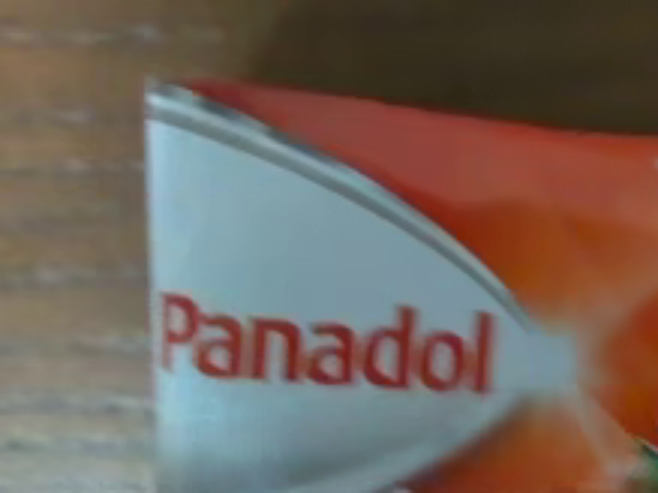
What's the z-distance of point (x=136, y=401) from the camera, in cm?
14.4 centimetres.
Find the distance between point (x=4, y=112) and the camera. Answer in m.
0.144 metres.
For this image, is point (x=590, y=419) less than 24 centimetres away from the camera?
Yep.
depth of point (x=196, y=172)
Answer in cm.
10.6 centimetres.
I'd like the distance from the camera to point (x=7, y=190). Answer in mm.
145 millimetres.
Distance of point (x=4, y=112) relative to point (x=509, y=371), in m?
0.082 metres.
